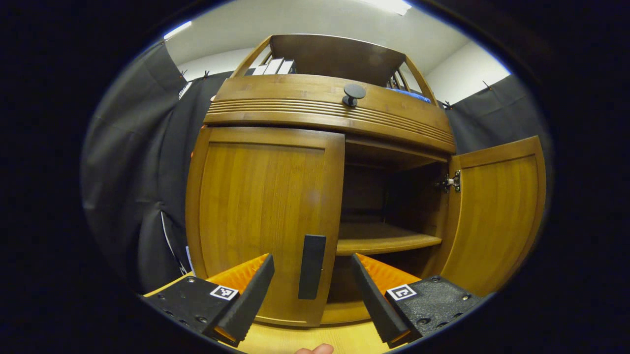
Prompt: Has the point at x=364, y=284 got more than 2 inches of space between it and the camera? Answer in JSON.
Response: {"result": true}

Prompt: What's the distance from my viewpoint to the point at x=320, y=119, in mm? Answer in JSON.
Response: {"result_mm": 251}

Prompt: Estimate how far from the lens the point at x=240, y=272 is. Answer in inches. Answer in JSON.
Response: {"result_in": 3.8}

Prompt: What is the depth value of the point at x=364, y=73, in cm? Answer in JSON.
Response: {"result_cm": 57.4}

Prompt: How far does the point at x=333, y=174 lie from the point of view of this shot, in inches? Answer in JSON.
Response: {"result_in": 9.9}

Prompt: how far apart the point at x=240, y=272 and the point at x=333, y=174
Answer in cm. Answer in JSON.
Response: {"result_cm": 20.3}

